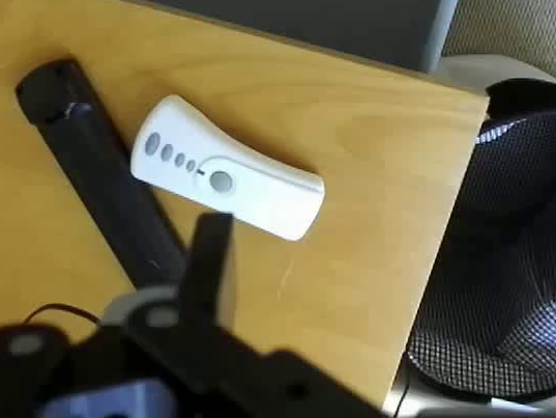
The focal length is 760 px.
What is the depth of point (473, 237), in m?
1.142
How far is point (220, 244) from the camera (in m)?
0.140
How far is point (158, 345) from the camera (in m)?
0.108
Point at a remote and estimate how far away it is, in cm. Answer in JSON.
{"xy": [186, 157], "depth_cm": 50.3}
